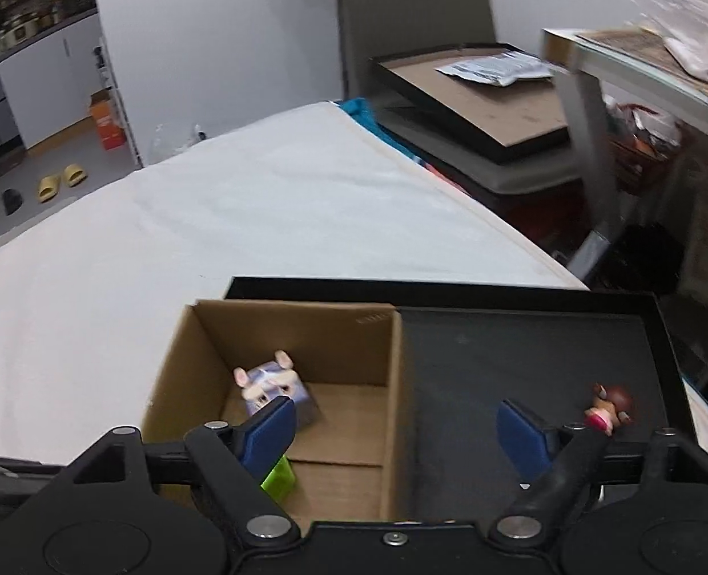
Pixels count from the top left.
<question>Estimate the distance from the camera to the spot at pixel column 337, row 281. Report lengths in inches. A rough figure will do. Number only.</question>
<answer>14</answer>
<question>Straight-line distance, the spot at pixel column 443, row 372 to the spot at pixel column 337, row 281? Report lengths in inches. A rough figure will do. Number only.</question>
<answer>5</answer>
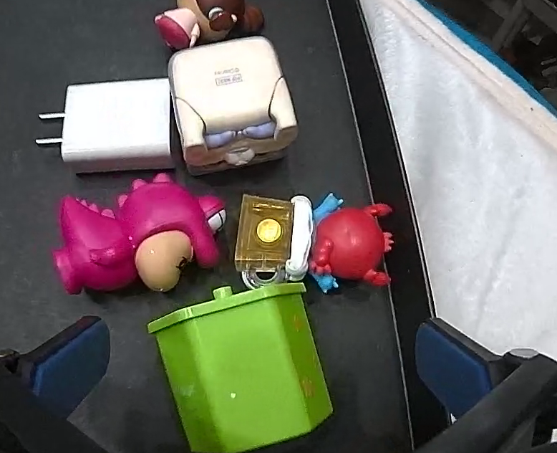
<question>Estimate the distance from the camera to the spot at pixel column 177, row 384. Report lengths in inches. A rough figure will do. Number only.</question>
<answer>6</answer>
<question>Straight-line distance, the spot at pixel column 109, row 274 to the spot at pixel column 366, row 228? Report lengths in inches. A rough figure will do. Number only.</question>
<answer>4</answer>
